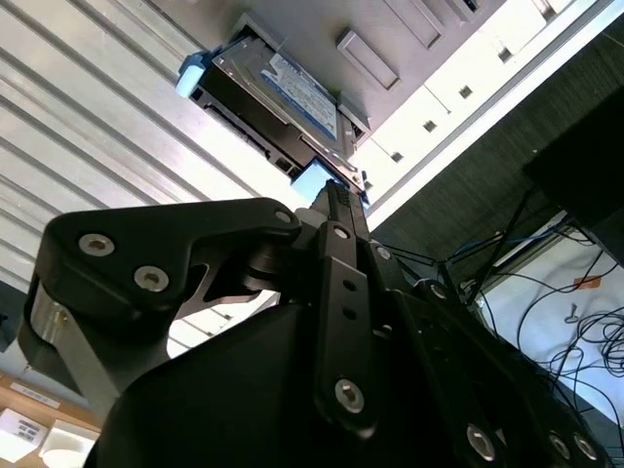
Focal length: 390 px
Input: Need depth of the spot at pixel (585, 313) from the camera. Give it in cm. No need to be exact.
Output: 134
Input: Need depth of the disk @ (284, 94) from the camera. Give it in cm. No need to be exact.
Output: 22
Input: Need depth of the spot at pixel (29, 340) from the camera. Give it in cm. No need to be exact.
Output: 8
Input: Need depth of the spot at pixel (537, 61) from the camera. Give it in cm. No need to be exact.
Output: 31
